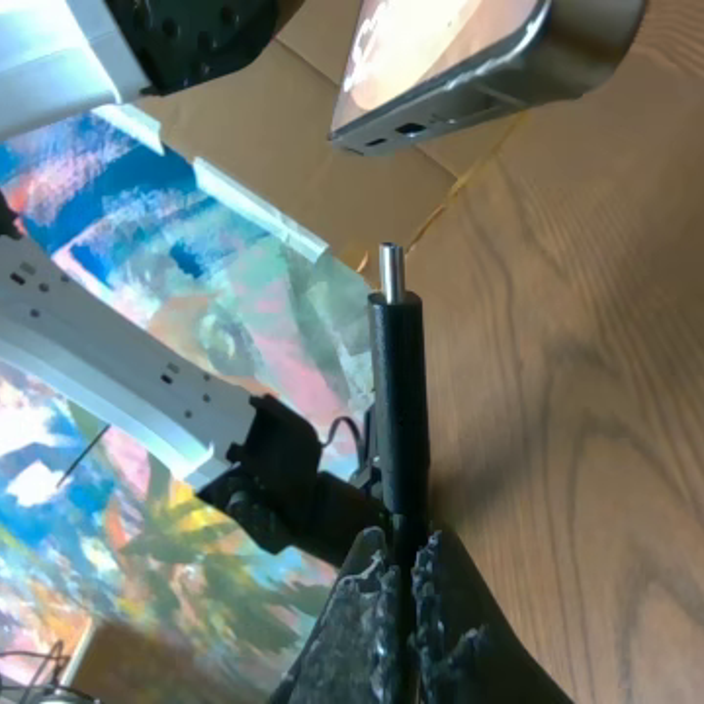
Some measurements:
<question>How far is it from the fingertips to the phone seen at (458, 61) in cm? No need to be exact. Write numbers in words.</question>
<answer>Seven centimetres.</answer>
